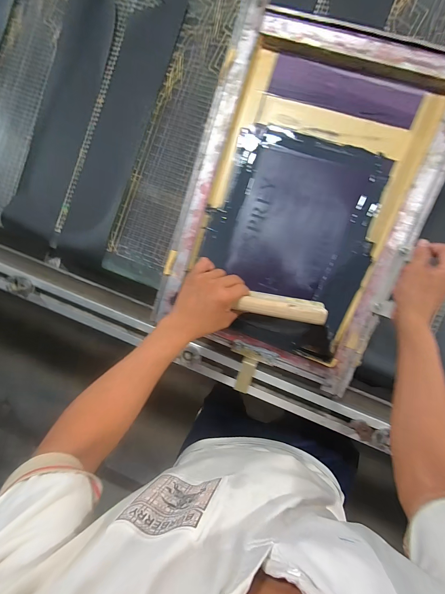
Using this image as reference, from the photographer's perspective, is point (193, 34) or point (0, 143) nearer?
point (193, 34)

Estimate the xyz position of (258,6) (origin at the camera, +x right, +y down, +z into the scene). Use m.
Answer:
(0.062, -0.457, 0.521)

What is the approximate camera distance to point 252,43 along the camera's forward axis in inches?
20.58

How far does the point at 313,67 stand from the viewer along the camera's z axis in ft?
1.69

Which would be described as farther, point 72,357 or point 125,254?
point 72,357

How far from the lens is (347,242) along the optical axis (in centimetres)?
50.9

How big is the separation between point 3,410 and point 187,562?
1.93 meters

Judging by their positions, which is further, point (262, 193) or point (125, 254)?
point (125, 254)

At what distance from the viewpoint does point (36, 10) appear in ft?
2.44

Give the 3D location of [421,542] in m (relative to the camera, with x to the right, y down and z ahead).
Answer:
(0.200, 0.247, 0.236)

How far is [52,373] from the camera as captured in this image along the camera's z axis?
178.0cm

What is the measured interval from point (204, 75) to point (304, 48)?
22.1 centimetres

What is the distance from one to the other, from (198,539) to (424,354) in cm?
35.2

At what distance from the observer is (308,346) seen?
1.720ft

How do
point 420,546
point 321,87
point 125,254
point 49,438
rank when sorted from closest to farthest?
1. point 420,546
2. point 49,438
3. point 321,87
4. point 125,254

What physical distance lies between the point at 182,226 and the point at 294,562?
0.52 metres

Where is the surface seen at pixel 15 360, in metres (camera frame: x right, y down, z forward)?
(-1.238, 0.407, 1.728)

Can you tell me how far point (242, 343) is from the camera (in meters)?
0.53

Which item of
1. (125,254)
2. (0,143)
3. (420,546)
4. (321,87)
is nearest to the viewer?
(420,546)

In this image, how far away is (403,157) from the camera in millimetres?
484

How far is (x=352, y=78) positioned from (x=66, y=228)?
2.067 feet

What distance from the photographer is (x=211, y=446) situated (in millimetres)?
521

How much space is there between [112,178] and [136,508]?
2.286ft
